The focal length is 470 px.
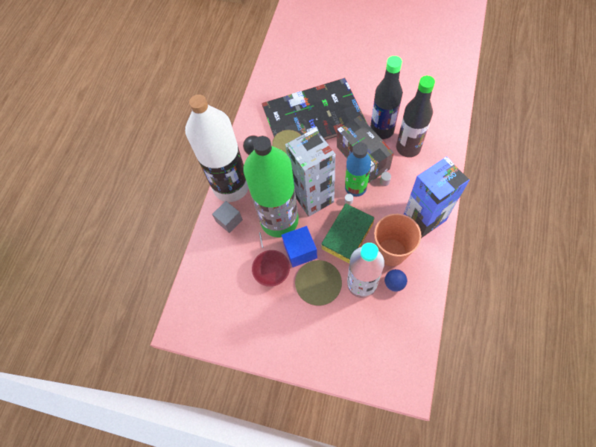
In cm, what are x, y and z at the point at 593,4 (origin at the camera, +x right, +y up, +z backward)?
(134.4, 99.8, -213.2)

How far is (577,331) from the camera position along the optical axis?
5.109 ft

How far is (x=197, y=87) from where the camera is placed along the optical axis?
6.786 feet

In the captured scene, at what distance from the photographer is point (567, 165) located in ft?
5.930

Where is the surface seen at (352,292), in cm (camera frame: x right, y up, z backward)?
(11.4, -14.3, -97.3)

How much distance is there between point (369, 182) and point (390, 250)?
0.572ft

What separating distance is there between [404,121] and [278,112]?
12.86 inches

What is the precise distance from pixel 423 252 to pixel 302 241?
26.6 centimetres

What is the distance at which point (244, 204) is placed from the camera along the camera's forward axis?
3.572 ft

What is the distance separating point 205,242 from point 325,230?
0.270m

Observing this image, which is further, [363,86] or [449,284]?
[449,284]

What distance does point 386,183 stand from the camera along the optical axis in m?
1.075

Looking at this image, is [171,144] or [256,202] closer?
[256,202]

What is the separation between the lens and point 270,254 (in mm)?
1016

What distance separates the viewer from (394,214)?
94.5 cm

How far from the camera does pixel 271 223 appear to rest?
979 mm

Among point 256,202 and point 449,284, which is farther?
point 449,284
